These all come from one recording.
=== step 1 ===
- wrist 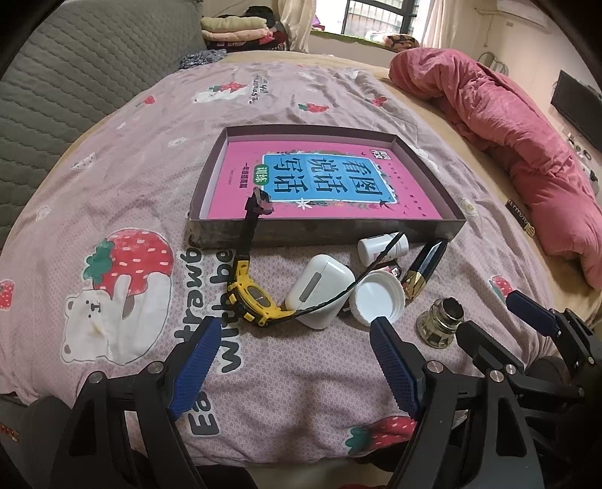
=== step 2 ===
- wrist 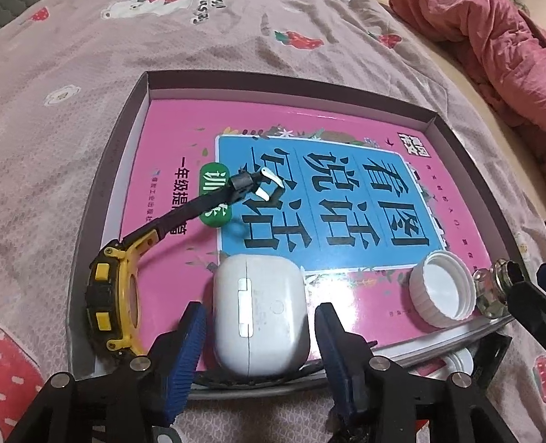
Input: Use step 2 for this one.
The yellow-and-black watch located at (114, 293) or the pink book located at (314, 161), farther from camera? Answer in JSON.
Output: {"answer": "pink book"}
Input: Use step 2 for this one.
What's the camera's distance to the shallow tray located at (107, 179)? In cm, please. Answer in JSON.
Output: {"answer_cm": 14.0}
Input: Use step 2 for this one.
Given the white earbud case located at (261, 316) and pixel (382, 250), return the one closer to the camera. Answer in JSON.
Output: {"answer": "white earbud case located at (261, 316)"}
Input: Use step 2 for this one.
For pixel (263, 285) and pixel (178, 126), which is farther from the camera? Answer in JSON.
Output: {"answer": "pixel (178, 126)"}
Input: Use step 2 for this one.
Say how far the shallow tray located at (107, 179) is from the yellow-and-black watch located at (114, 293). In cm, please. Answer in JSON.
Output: {"answer_cm": 7.9}
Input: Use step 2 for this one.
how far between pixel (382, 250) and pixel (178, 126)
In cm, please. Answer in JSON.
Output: {"answer_cm": 17.3}
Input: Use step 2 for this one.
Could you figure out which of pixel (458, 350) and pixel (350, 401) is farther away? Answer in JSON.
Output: {"answer": "pixel (458, 350)"}
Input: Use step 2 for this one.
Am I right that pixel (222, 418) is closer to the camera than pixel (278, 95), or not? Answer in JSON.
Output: {"answer": true}
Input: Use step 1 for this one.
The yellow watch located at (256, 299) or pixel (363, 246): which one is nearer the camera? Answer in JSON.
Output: {"answer": "yellow watch located at (256, 299)"}
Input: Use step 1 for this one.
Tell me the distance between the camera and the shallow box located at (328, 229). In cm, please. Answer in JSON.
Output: {"answer_cm": 21.3}
